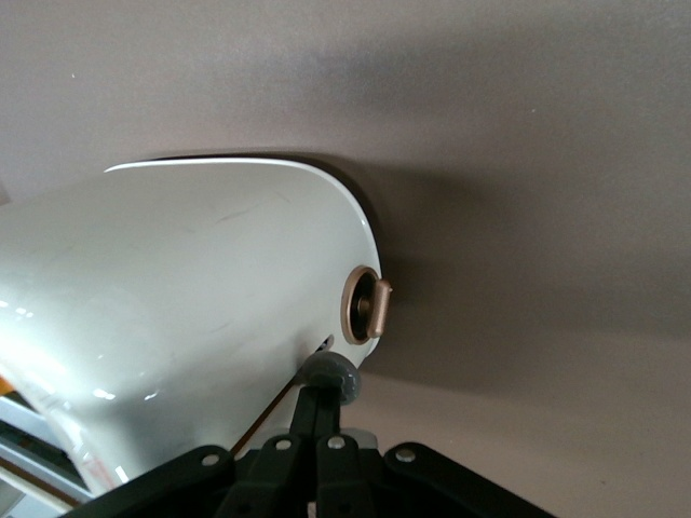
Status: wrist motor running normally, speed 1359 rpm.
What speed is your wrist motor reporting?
1359 rpm
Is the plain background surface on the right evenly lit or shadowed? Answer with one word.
Shadowed
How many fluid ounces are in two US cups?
16 fluid ounces
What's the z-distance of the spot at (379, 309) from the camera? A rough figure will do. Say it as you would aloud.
Two hundred six millimetres
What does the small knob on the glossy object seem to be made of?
It seems to be made of copper- or bronze-coloured metal.
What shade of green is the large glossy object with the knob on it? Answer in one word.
White
